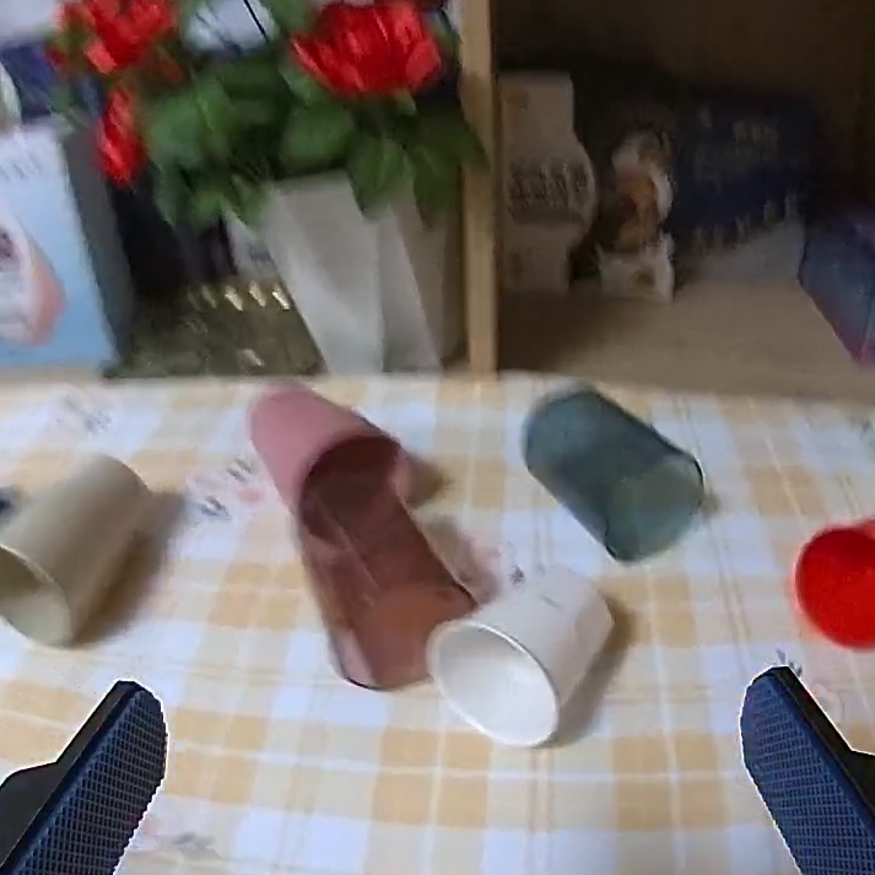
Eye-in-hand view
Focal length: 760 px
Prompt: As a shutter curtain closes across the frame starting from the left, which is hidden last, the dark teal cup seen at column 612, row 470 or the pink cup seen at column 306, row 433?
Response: the dark teal cup

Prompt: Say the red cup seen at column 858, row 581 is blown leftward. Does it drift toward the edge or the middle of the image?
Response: the middle

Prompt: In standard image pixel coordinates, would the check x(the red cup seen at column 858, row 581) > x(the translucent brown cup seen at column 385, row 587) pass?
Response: yes

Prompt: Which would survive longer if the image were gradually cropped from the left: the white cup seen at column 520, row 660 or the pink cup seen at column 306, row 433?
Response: the white cup

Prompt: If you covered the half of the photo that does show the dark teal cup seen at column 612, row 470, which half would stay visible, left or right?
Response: left

